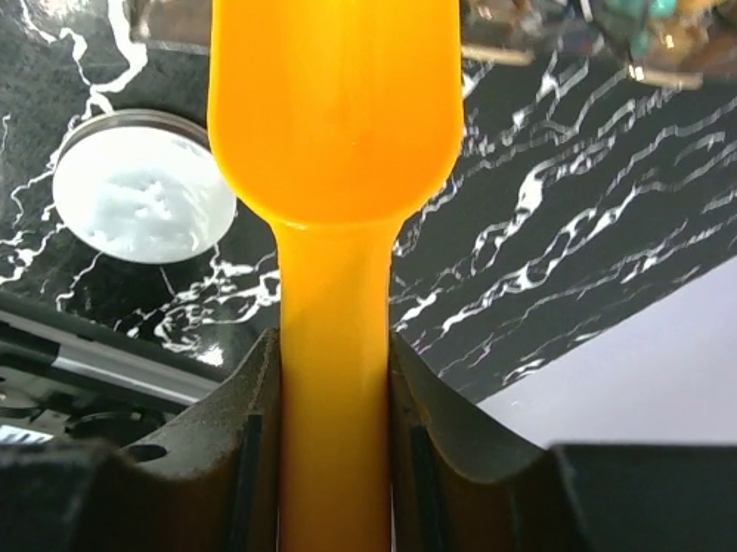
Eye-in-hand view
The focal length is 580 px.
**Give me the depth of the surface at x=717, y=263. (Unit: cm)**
41.9cm.

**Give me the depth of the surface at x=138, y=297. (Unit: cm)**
33.7cm.

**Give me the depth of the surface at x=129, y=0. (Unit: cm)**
21.2cm.

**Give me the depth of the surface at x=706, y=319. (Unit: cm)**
45.2cm.

